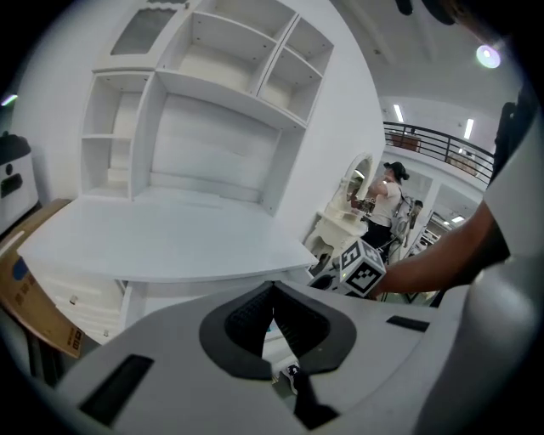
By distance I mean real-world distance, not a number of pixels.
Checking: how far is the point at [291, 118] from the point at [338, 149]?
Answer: 0.789 m
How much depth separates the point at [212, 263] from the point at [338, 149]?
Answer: 0.749 m
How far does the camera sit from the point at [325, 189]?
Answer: 1.226 m
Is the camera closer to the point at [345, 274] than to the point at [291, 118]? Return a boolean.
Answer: true
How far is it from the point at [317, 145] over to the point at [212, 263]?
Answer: 1.074 m
